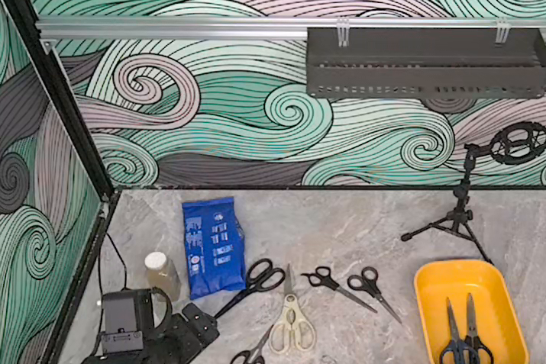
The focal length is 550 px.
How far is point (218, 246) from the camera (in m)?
1.081
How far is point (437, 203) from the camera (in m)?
1.215
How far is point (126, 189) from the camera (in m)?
1.253
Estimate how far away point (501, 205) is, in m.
1.212
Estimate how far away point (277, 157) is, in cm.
121.4
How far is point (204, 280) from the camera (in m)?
1.059
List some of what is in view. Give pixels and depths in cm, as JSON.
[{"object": "black scissors near packet", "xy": [261, 276], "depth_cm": 107.8}, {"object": "black mini tripod stand", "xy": [521, 143], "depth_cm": 92.0}]
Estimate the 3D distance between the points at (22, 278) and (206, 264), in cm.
31.4
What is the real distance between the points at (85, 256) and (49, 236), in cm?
13.7
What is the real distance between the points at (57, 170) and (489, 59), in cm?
84.4
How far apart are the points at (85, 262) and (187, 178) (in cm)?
28.0
